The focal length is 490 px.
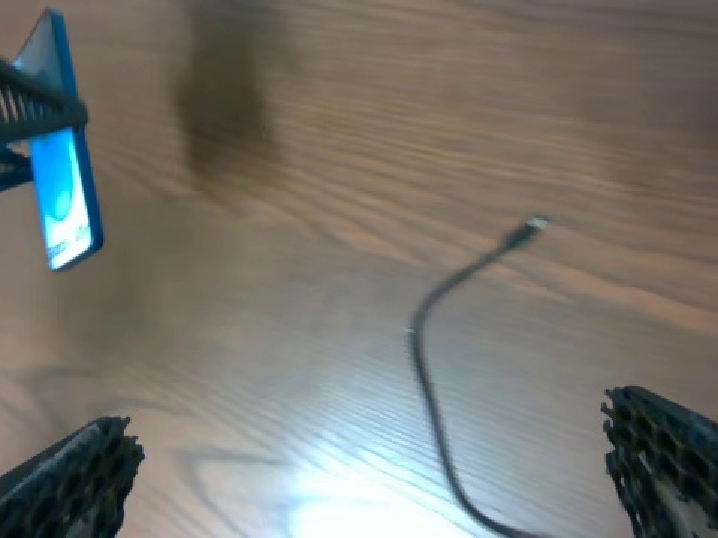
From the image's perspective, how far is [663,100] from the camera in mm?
326

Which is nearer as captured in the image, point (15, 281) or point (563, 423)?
point (563, 423)

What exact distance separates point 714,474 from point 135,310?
0.466m

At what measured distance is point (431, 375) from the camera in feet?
1.175

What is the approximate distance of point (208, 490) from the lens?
409 millimetres

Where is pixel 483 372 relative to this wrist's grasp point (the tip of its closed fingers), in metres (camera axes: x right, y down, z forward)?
(0.090, 0.039, 0.251)

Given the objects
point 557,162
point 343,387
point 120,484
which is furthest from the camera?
point 343,387

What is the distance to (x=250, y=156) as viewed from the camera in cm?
43.0

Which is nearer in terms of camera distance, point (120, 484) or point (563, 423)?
point (120, 484)

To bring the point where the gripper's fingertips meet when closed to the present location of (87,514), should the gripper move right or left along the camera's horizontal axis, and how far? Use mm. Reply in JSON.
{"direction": "left", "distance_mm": 45}

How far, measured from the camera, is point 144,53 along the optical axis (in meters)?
0.485

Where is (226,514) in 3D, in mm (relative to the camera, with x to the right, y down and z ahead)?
(-110, 205, 401)

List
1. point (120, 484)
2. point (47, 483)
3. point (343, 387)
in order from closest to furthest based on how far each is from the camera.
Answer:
1. point (47, 483)
2. point (120, 484)
3. point (343, 387)

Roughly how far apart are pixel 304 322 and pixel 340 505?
14.3 centimetres

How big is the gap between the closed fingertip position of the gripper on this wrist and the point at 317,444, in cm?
30.6

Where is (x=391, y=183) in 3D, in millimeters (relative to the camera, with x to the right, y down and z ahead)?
(25, -68, 384)

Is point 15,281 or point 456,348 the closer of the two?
point 456,348

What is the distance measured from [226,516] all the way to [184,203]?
0.905ft

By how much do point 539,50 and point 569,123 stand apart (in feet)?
0.202

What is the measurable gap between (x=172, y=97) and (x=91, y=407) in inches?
12.16

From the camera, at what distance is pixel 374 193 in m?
0.387

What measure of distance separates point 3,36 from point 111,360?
1.381 feet

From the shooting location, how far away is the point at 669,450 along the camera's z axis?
0.254 ft

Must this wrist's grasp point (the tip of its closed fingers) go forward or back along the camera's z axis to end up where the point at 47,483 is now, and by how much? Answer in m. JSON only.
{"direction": "back", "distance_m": 0.024}

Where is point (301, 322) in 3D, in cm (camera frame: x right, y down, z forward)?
(-4.7, 4.3, 39.7)

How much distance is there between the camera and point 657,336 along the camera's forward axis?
313 mm

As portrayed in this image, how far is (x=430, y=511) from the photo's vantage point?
348 millimetres
